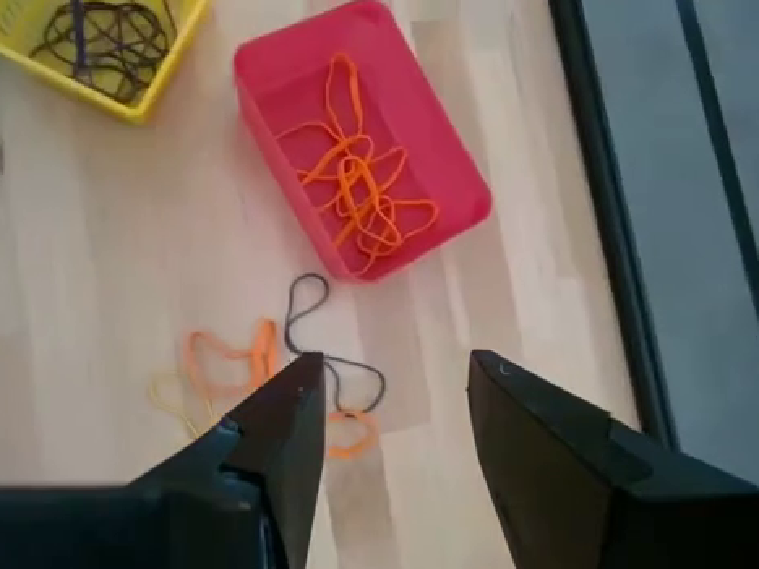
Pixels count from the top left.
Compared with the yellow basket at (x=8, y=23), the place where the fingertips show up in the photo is lower.
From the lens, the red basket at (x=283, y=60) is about 39.3 centimeters away.
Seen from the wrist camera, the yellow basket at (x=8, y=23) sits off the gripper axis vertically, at 10.1 centimeters up.
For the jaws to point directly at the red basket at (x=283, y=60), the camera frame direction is up.
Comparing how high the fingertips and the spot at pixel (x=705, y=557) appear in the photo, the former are higher.
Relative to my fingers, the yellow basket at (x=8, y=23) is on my left.
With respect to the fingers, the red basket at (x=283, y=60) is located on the left.
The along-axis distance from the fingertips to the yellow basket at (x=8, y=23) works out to 29.1 centimeters.
